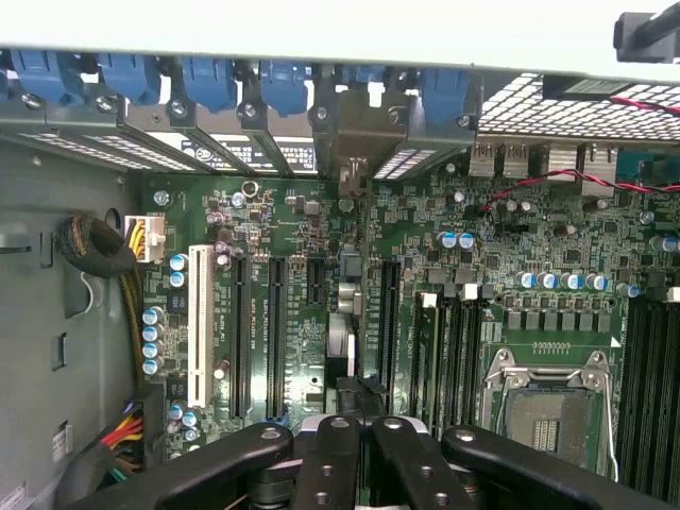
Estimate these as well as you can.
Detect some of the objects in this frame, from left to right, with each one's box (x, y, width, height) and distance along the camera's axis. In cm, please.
1. blue plastic latch: [11, 50, 73, 56], 10.4 cm
2. blue plastic latch: [99, 53, 61, 52], 10.5 cm
3. blue and silver capacitor: [142, 306, 22, 19], 22.5 cm
4. blue and silver capacitor: [142, 324, 22, 18], 22.4 cm
5. blue and silver capacitor: [169, 254, 20, 17], 22.2 cm
6. blue and silver capacitor: [169, 271, 17, 17], 22.3 cm
7. blue plastic latch: [181, 56, 56, 58], 10.5 cm
8. white PCI slot: [188, 245, 26, 163], 21.7 cm
9. black PCIe slot: [230, 256, 21, 163], 23.2 cm
10. blue plastic latch: [259, 61, 49, 56], 10.7 cm
11. black PCIe slot: [266, 258, 22, 161], 23.2 cm
12. black RAM slot: [307, 258, 18, 48], 22.9 cm
13. blue plastic latch: [341, 66, 45, 18], 11.2 cm
14. black PCIe slot: [378, 261, 23, 153], 23.3 cm
15. blue plastic latch: [419, 68, 50, 56], 10.7 cm
16. blue and silver capacitor: [438, 232, 19, 17], 22.6 cm
17. blue and silver capacitor: [457, 233, 18, 18], 22.5 cm
18. blue and silver capacitor: [515, 271, 22, 18], 22.8 cm
19. blue and silver capacitor: [560, 273, 24, 17], 22.9 cm
20. blue and silver capacitor: [585, 273, 23, 18], 23.0 cm

